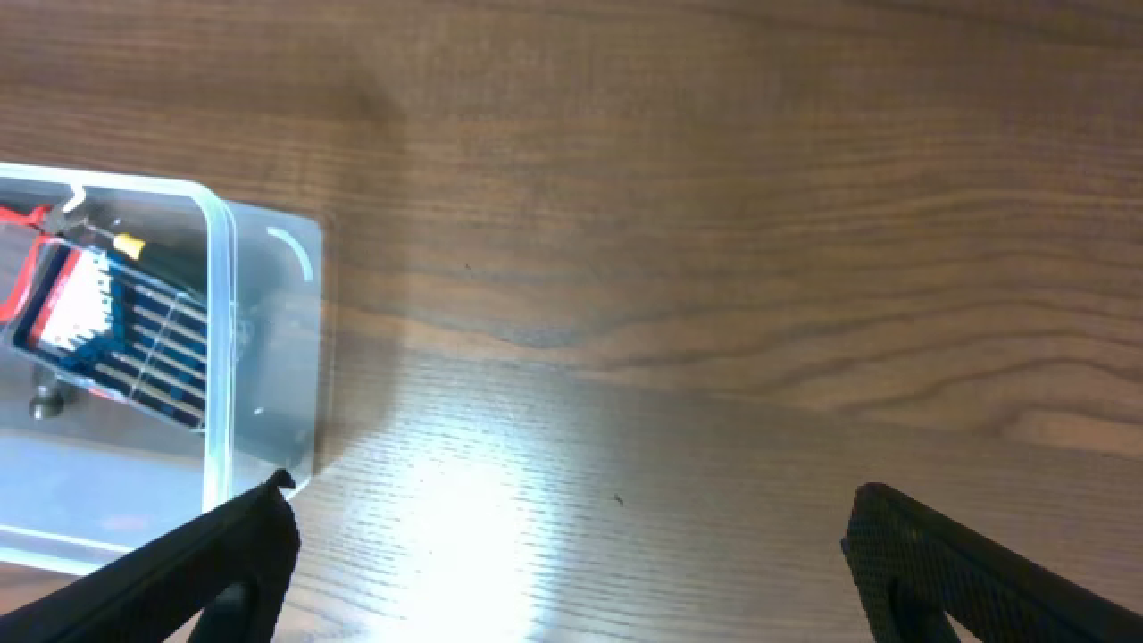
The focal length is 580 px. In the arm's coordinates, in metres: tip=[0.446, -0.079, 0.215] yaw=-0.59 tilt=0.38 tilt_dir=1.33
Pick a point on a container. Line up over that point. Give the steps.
Container: pixel (113, 474)
Where the gripper would land: (623, 353)
Error right in the picture ≈ -0.333 m
Error up in the picture ≈ -0.089 m
Picture right, in the arm's axes = (cos(yaw), sin(yaw)) = (cos(-0.59), sin(-0.59)) = (0.831, -0.556)
Picture up, in the arm's axes = (-sin(yaw), cos(yaw)) = (0.556, 0.831)
Move = error right * picture right + error up * picture up = -0.333 * (0.831, -0.556) + (-0.089) * (0.556, 0.831) = (-0.326, 0.111) m
Goal = tip + move = (0.446, -0.079) + (-0.326, 0.111) = (0.120, 0.032) m
Distance to move = sqrt((-0.326)^2 + 0.111^2) = 0.344 m
Lined up before moving (within 0.02 m)? 0.344 >= 0.02, so no
